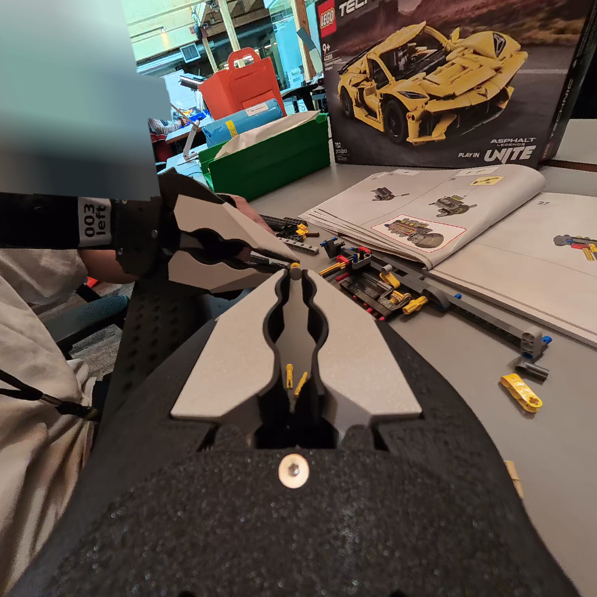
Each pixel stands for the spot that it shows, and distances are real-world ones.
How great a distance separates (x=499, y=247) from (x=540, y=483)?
20.6 cm

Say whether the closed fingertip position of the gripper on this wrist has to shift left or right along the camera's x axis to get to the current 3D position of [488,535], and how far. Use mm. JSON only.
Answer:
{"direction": "right", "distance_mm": 32}

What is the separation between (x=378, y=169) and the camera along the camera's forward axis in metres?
0.501

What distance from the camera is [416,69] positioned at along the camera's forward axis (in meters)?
0.374

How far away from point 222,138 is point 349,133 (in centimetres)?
84.6

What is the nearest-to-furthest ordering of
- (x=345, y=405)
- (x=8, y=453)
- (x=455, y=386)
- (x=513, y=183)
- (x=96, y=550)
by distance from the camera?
(x=96, y=550)
(x=345, y=405)
(x=455, y=386)
(x=8, y=453)
(x=513, y=183)

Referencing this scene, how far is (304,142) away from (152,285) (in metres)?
0.494

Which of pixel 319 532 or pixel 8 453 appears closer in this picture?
pixel 319 532

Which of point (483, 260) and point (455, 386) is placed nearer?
point (455, 386)

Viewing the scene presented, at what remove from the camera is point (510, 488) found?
5.0cm

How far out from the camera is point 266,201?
0.548m

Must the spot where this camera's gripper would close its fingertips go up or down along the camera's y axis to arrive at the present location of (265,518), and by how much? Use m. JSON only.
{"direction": "down", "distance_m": 0.053}

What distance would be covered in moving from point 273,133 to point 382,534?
24.50 inches

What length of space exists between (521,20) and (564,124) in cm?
13.9

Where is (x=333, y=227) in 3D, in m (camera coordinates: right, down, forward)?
(0.052, -0.105, 0.370)

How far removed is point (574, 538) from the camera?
113mm

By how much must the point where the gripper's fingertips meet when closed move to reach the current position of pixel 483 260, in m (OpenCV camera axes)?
(0.181, -0.022, 0.091)

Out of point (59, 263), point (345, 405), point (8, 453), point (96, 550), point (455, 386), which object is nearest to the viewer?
point (96, 550)

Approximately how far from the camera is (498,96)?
0.323 m

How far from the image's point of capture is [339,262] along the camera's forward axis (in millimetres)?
279

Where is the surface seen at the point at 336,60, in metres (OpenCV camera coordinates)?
(0.069, -0.437, 0.459)

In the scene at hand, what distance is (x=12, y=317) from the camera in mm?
252

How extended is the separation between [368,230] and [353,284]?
0.340 ft

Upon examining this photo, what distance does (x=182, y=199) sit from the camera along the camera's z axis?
17.8 cm

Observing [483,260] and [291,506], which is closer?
[291,506]

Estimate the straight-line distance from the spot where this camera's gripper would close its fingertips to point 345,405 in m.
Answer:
0.097

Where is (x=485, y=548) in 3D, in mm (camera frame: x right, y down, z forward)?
(30, 40, 40)
